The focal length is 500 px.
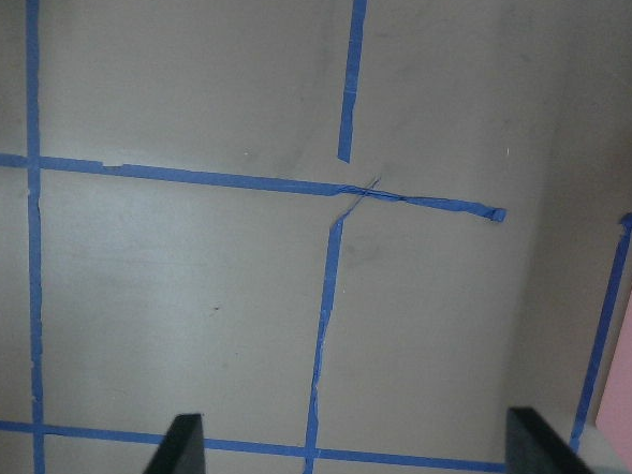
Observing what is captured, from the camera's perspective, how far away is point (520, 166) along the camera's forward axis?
1.301 feet

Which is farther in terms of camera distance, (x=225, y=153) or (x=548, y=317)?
(x=548, y=317)

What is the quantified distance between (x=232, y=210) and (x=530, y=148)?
24.4 centimetres

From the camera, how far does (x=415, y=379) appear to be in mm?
437

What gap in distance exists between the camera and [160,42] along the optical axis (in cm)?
37.7

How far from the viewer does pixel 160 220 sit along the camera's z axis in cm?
40.8

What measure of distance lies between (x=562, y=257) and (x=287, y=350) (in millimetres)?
246

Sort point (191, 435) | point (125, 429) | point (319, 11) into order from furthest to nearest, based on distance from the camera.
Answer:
point (125, 429), point (319, 11), point (191, 435)

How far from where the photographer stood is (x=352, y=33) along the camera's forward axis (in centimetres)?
37.5

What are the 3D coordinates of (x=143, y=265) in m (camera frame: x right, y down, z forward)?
(-0.145, 0.024, 0.416)

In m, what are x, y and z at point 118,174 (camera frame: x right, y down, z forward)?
(-0.158, -0.050, 0.399)

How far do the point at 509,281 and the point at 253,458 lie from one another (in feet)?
0.914

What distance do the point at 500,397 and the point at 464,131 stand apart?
0.778ft

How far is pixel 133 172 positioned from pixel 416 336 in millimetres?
273

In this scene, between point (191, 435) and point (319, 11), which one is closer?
point (191, 435)

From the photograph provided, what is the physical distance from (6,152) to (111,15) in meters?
0.138

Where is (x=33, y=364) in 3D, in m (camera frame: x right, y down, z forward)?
(-0.248, 0.112, 0.436)

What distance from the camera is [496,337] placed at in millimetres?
429

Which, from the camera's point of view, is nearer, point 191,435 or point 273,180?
point 191,435

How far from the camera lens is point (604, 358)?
431 mm

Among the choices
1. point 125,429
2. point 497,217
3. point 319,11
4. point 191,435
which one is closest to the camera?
point 191,435

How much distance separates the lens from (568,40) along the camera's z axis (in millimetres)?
375

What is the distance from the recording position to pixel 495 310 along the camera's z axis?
423 mm
